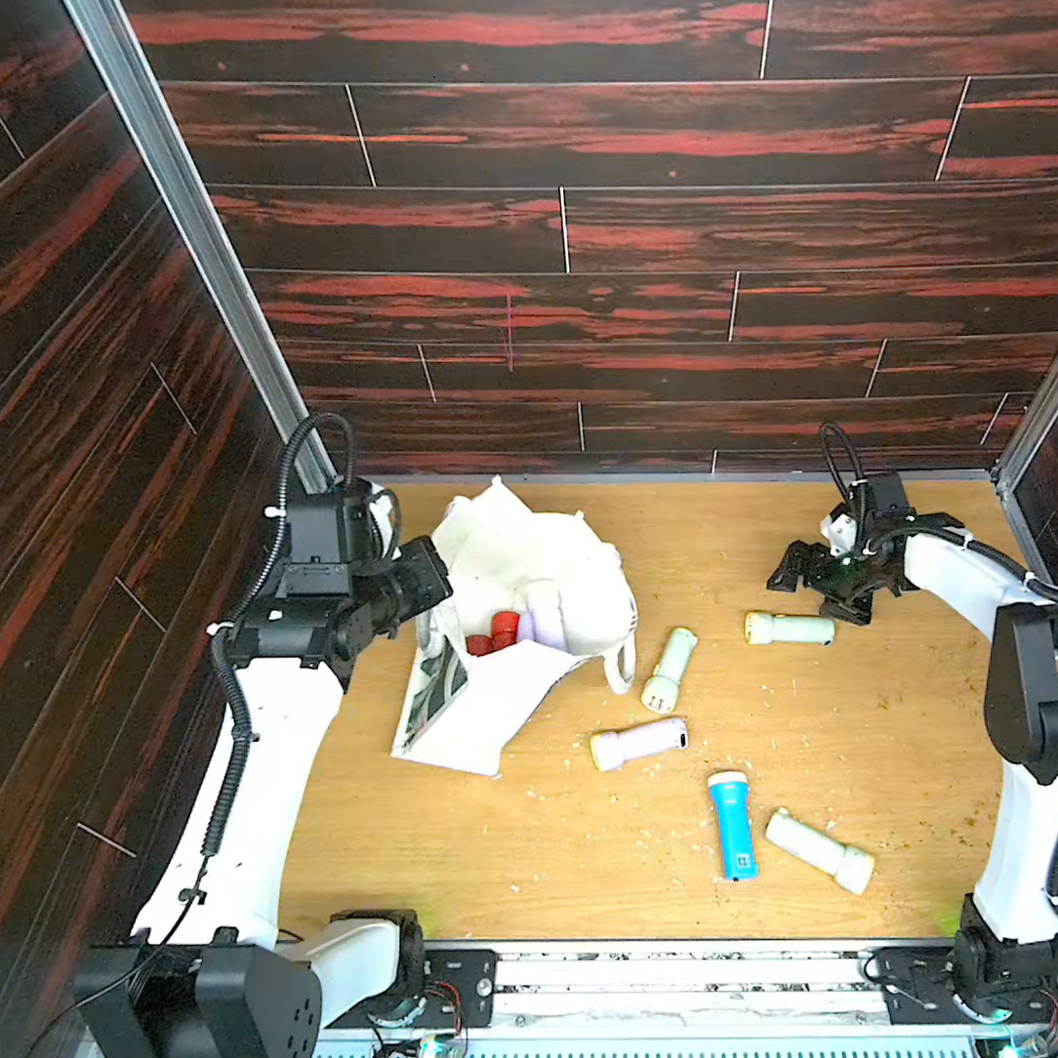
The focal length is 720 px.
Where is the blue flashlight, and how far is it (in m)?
(731, 801), 0.846 m
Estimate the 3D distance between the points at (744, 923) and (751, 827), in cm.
10.3
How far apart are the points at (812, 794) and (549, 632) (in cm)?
38.6
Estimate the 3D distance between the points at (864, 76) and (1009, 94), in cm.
16.6
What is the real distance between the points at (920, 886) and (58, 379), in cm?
105.0
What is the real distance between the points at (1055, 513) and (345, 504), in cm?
106.0
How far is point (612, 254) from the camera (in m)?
0.924
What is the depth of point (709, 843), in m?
0.847
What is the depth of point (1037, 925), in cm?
63.5
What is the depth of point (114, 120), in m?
0.775
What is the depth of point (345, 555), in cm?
57.8
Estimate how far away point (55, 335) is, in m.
0.688
